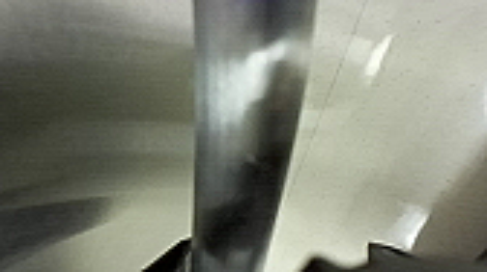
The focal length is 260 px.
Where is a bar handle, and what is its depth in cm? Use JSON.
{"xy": [250, 146], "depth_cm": 8.3}
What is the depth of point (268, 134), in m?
0.083
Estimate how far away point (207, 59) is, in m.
0.076
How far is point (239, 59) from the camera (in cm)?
7.3
